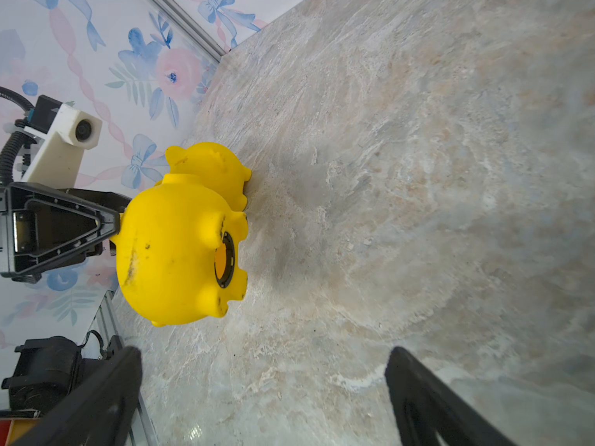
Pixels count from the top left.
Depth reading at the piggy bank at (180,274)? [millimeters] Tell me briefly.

184 millimetres from the camera.

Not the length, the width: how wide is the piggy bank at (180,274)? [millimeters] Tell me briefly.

About 101 millimetres across.

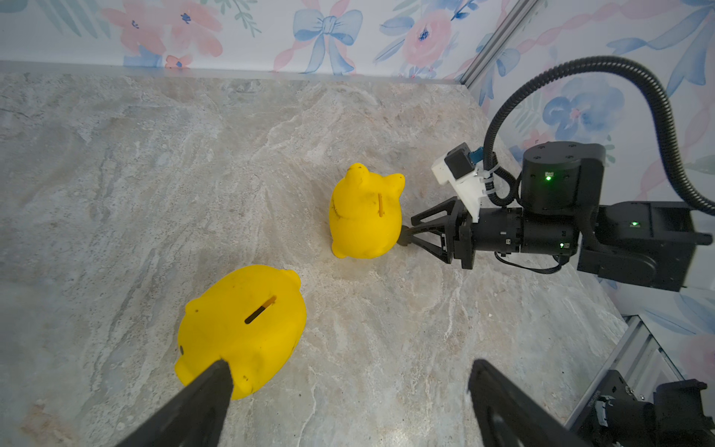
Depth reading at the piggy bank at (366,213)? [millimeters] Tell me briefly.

301 millimetres from the camera.

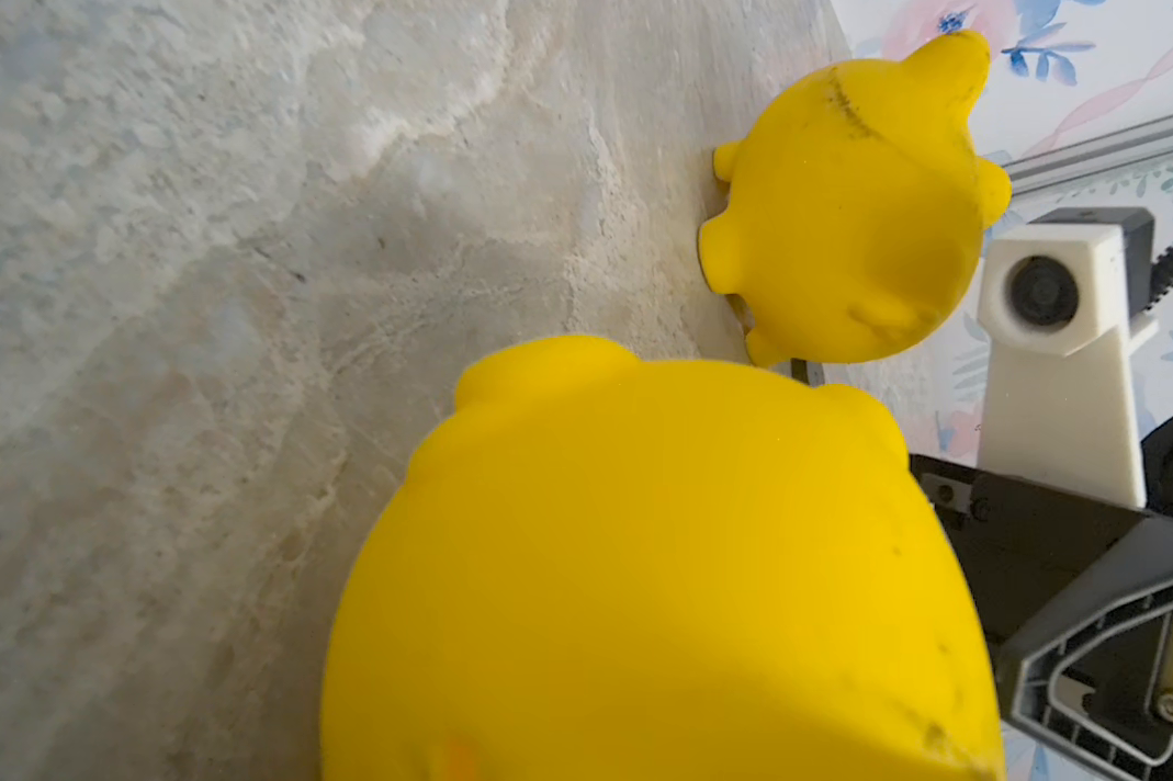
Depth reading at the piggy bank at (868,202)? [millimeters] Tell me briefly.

252 millimetres from the camera.

